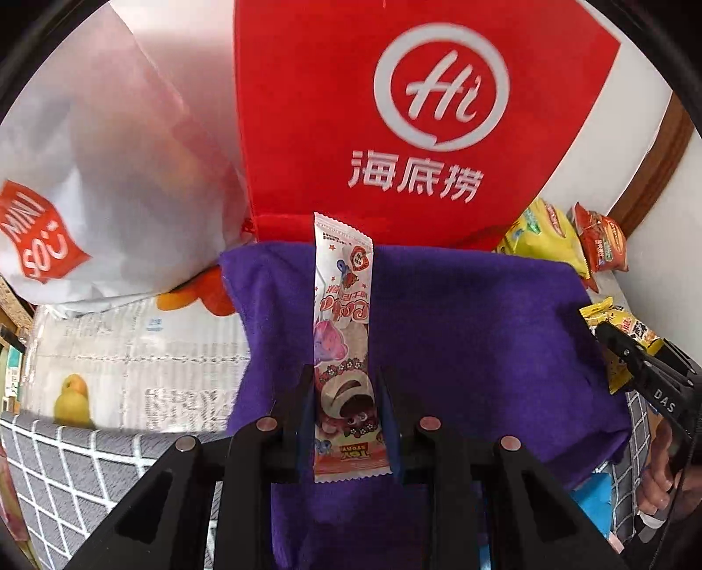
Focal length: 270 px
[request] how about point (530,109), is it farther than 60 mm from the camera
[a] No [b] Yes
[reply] [b] Yes
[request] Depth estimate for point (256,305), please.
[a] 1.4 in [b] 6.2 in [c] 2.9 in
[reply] [b] 6.2 in
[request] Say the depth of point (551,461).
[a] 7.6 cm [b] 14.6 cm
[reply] [b] 14.6 cm
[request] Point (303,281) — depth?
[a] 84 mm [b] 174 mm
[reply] [b] 174 mm
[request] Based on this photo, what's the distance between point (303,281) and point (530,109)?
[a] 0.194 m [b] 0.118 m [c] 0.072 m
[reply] [a] 0.194 m
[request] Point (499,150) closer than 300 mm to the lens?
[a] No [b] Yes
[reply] [b] Yes
